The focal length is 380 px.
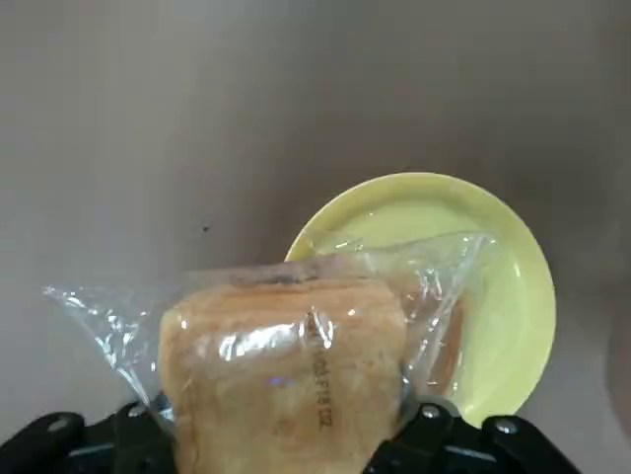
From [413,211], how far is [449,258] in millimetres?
40

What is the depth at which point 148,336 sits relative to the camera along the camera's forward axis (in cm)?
24.4

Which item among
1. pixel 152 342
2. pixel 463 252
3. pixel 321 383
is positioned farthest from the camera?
pixel 463 252

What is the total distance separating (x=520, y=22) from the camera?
0.270 meters

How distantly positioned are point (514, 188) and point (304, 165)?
0.151m

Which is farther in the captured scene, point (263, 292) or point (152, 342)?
point (152, 342)

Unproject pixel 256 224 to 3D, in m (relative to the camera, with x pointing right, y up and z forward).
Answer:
(-0.042, 0.012, 0.268)

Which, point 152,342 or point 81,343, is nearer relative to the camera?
point 152,342

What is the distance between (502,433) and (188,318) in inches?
3.59

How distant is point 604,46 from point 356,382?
30.8cm

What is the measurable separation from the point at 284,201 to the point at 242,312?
0.515 ft

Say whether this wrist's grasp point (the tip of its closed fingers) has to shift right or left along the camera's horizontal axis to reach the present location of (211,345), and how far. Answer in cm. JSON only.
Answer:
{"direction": "left", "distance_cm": 2.3}

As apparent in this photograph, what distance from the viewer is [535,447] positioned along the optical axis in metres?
0.087

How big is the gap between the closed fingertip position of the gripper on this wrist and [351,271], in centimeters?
6.8

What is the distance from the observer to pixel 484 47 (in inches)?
10.64

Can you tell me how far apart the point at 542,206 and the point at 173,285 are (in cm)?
26.8

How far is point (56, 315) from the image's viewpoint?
0.265 meters

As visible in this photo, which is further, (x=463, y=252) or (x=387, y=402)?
(x=463, y=252)

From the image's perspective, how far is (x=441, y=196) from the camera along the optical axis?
0.841ft

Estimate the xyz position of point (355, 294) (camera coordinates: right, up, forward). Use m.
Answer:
(0.013, -0.017, 0.128)

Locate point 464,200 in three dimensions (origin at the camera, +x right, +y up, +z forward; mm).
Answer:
(99, 28, 256)

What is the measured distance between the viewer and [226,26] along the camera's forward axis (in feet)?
0.875

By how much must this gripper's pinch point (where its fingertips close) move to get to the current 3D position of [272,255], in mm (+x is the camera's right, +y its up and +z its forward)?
(-23, 42, 112)

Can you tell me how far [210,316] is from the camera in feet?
0.389

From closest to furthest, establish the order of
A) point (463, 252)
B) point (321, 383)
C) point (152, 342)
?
point (321, 383) → point (152, 342) → point (463, 252)

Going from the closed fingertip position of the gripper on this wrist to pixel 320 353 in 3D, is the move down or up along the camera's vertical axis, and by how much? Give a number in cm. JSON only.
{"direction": "up", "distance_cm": 1.8}

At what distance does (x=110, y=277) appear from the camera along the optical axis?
0.266 meters
